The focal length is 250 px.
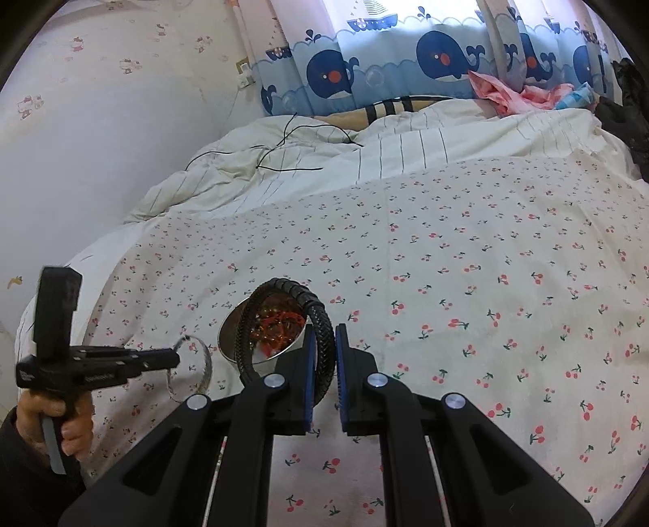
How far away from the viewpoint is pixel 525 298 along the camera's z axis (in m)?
0.18

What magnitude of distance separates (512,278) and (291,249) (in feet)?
1.06

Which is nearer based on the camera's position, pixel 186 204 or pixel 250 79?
pixel 186 204

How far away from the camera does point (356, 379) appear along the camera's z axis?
82 mm

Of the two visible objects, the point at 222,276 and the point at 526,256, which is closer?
the point at 526,256

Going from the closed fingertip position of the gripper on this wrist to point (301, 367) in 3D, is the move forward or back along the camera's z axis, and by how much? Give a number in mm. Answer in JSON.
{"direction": "back", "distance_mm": 40}

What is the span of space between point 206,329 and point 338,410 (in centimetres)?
22.0

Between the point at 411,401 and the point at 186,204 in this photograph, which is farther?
the point at 186,204

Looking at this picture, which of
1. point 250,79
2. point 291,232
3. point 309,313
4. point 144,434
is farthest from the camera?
point 250,79

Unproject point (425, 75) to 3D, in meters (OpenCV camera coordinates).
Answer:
(0.398, -0.786, 0.703)

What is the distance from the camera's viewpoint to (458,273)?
238 millimetres

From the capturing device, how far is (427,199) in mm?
377

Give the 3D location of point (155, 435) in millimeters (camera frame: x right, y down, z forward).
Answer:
(-49, 47, 48)

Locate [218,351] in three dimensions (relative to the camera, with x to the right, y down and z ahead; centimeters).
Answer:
(-13.3, 9.8, 27.8)

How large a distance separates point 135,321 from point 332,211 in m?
0.44

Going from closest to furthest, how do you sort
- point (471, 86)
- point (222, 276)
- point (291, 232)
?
1. point (222, 276)
2. point (291, 232)
3. point (471, 86)

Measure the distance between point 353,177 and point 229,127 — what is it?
2.874 feet

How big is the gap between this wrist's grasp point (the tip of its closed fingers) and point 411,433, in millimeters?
79

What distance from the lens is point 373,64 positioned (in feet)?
2.37

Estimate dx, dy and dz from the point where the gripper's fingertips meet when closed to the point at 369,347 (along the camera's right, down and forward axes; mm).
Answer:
(39, 32, 89)

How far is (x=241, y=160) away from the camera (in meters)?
0.80

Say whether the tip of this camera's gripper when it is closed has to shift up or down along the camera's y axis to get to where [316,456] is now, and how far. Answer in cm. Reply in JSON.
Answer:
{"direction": "down", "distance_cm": 10.9}

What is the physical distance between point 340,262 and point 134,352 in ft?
0.91

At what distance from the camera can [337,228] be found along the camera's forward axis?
1.351 ft

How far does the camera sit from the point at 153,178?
0.76 metres

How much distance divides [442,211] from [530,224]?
13.9cm

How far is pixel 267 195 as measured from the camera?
0.66 metres
